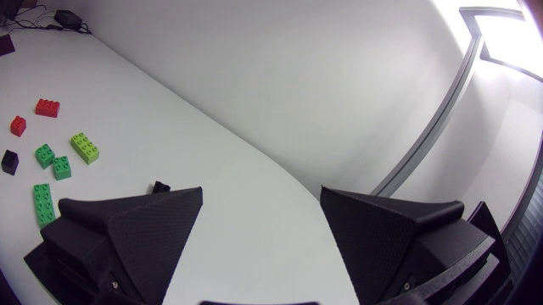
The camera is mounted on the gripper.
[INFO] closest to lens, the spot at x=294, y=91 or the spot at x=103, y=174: the spot at x=103, y=174
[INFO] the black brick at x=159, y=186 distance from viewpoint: 307 mm
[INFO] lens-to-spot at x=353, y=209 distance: 80 mm
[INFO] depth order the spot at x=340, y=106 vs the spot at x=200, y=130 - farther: the spot at x=340, y=106
